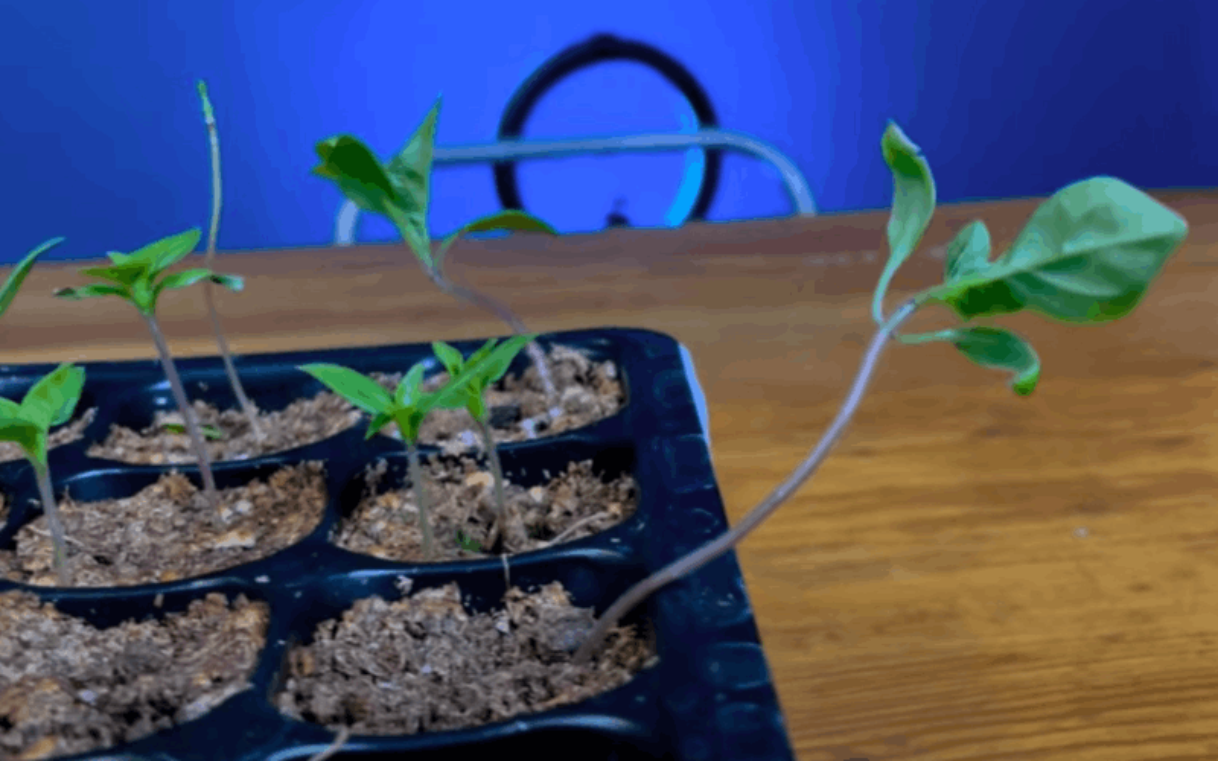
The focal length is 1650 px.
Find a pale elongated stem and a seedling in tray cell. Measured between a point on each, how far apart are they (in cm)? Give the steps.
Pale elongated stem: at (755, 512), depth ≈ 19.8 cm
Seedling in tray cell: at (1031, 274), depth ≈ 19.0 cm
Gap across the image ≈ 4.2 cm
Depth gap = 19.8 − 19.0 = 0.8 cm
Straight-line distance = √(gap across the image² + depth gap²) = √(4.2² + 0.8²) = 4.3 cm
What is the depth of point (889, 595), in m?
0.260
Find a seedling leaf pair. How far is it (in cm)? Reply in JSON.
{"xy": [148, 273], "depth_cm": 25.4}
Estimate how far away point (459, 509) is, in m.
0.266
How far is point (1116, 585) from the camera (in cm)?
26.0
